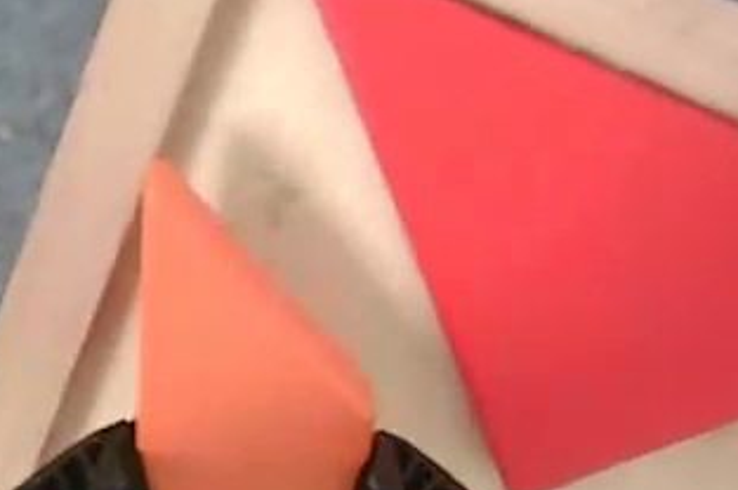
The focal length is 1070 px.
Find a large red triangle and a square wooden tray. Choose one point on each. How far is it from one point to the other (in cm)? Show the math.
Large red triangle: at (614, 239), depth ≈ 12.1 cm
Square wooden tray: at (152, 36), depth ≈ 11.3 cm
Gap across the image ≈ 5.5 cm
Depth gap = 12.1 − 11.3 = 0.8 cm
Total distance = √(gap across the image² + depth gap²) = √(5.5² + 0.8²) = 5.6 cm
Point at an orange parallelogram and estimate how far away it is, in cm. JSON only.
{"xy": [234, 418], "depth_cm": 11.4}
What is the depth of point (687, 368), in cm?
12.5
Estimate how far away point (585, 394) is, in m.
0.126
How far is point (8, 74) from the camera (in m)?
0.123
